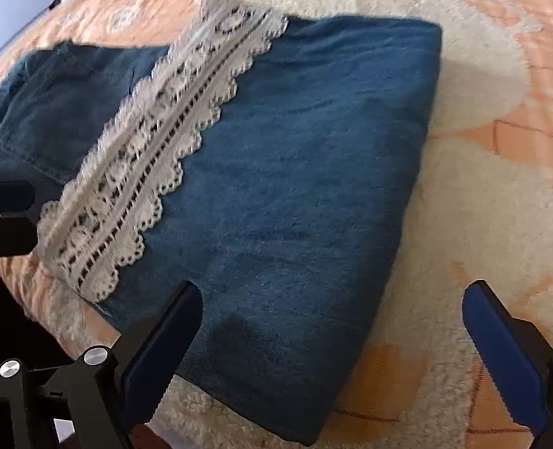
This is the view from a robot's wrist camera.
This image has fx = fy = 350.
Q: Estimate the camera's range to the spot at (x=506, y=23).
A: 21.1 cm
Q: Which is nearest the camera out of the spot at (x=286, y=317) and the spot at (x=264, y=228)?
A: the spot at (x=286, y=317)
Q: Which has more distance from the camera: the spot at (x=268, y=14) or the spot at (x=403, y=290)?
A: the spot at (x=268, y=14)
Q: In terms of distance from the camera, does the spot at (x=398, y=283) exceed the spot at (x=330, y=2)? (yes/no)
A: no
